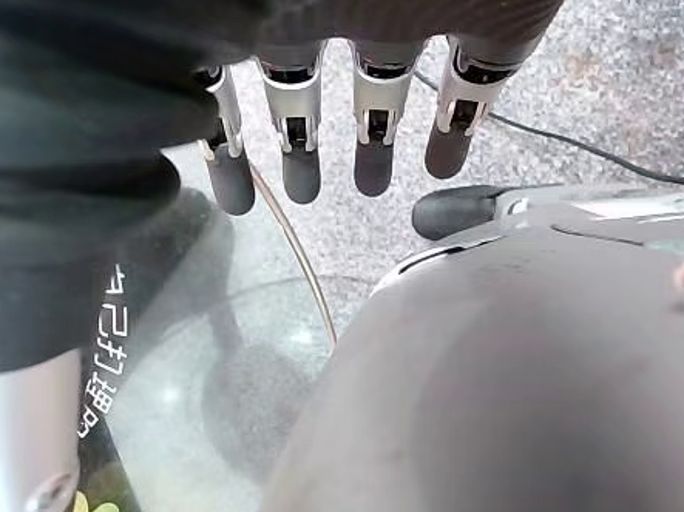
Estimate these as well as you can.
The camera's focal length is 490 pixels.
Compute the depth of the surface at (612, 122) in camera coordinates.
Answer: 62 cm
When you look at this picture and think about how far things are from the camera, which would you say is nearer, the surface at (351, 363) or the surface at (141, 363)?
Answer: the surface at (351, 363)
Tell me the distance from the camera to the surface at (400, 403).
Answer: 10 cm
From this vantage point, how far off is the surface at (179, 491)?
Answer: 78 cm
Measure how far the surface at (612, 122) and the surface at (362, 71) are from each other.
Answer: 60 cm
